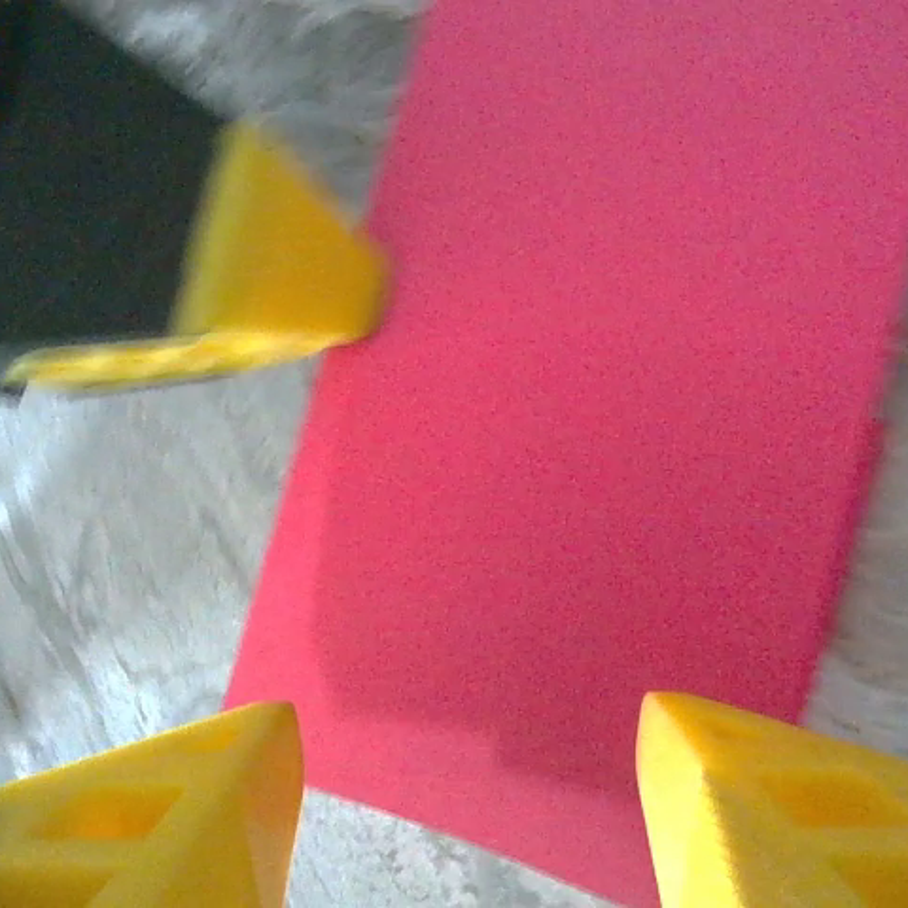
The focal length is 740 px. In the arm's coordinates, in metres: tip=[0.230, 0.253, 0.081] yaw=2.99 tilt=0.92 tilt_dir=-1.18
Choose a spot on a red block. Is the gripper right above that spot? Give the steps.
Red block: pixel (576, 492)
Where the gripper would land: (564, 724)
Offset right in the image: about 0.006 m
Offset up in the image: about 0.035 m
Image right, in the arm's axes = (cos(yaw), sin(yaw)) = (cos(2.99), sin(2.99)) = (-0.989, 0.151)
Image up, in the arm's axes = (-sin(yaw), cos(yaw)) = (-0.151, -0.989)
Move = offset right * image right + offset up * image up = 0.006 * (-0.989, 0.151) + 0.035 * (-0.151, -0.989) = (-0.011, -0.034) m
Goal = tip + move = (0.230, 0.253) + (-0.011, -0.034) = (0.219, 0.219) m
Distance to move = sqrt((-0.011)^2 + (-0.034)^2) = 0.036 m
Lined up (within 0.02 m)? 0.036 >= 0.02, so no
